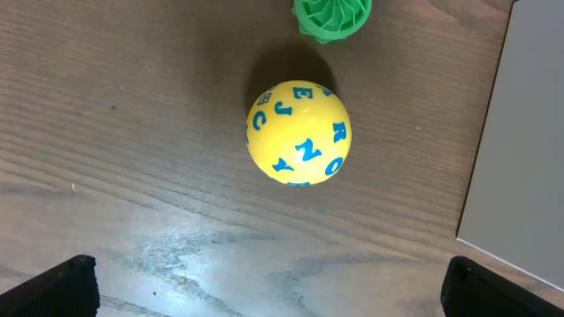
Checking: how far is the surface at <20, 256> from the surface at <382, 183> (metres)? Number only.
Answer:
0.26
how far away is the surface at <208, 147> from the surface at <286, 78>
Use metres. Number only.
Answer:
0.07
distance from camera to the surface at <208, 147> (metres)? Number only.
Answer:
0.26
